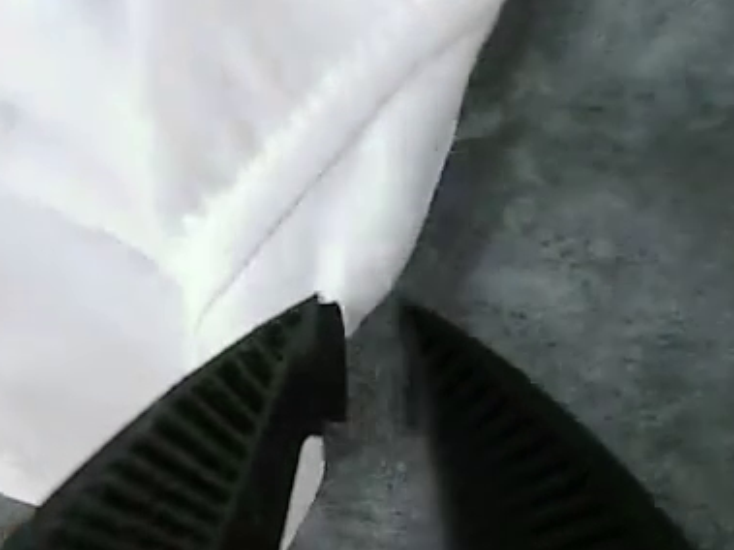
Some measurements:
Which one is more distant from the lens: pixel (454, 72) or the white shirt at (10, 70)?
The white shirt at (10, 70).
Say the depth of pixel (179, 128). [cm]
14.6 cm.
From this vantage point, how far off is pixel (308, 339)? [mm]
123 mm.
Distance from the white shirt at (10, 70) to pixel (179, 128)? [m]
0.033 m.
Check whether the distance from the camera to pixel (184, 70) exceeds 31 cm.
Nope.
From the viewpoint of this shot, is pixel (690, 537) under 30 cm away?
Yep.
